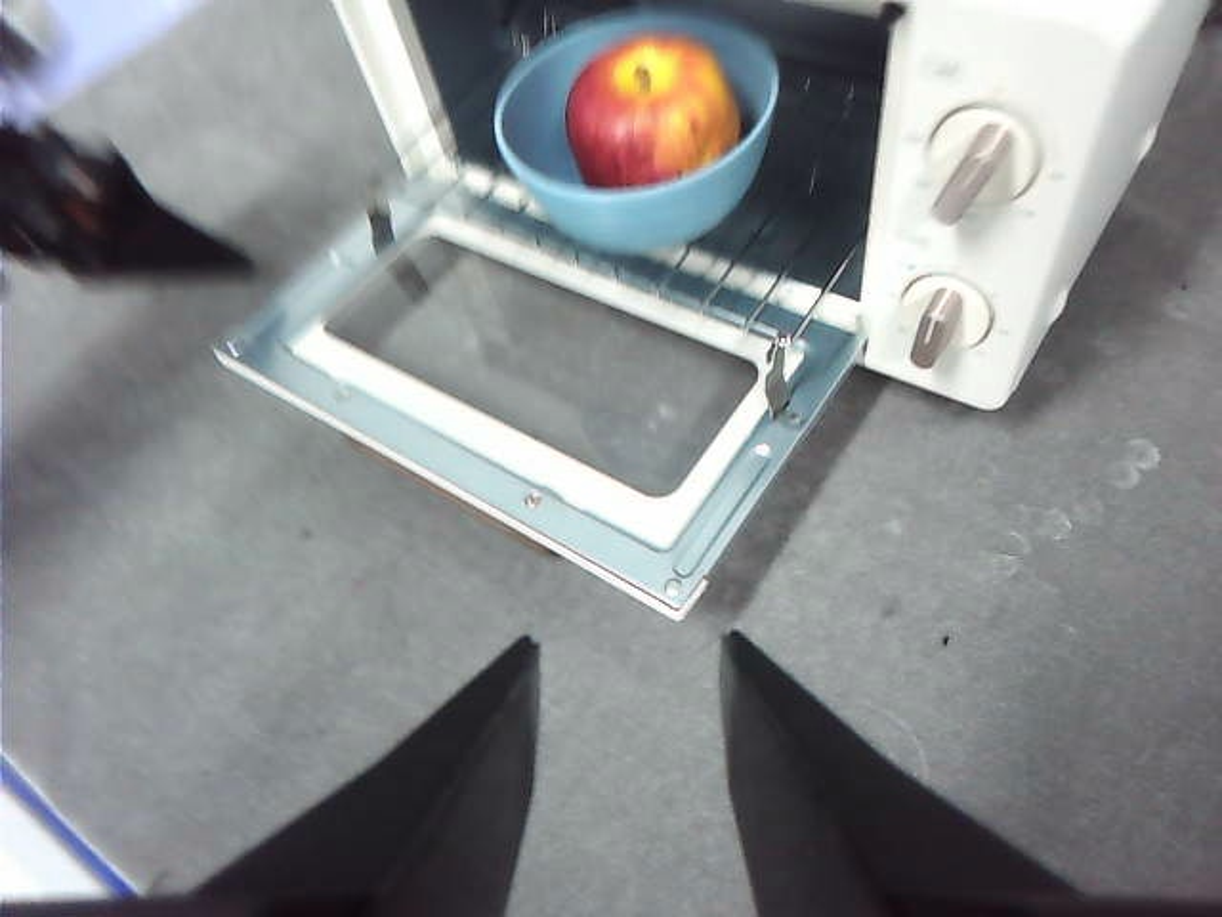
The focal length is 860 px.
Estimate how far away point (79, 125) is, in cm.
67.5
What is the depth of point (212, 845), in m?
0.349
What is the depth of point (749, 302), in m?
0.424
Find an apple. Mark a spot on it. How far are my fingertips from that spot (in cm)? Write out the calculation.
Where the fingertips would meet: at (633, 663), depth ≈ 12.3 cm
Apple: at (655, 111), depth ≈ 34.6 cm
Ahead = object depth − fingertip depth = 34.6 − 12.3 = 22.3 cm
Right of the fingertips ≈ 1.1 cm
Down from the fingertips ≈ -16.8 cm
Total distance = √(ahead² + right² + down²) = √(22.3² + 1.1² + (-16.8)²) = 27.9 cm
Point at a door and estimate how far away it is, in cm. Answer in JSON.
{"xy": [457, 449], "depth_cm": 37.8}
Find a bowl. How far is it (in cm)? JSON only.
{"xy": [652, 213], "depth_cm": 34.8}
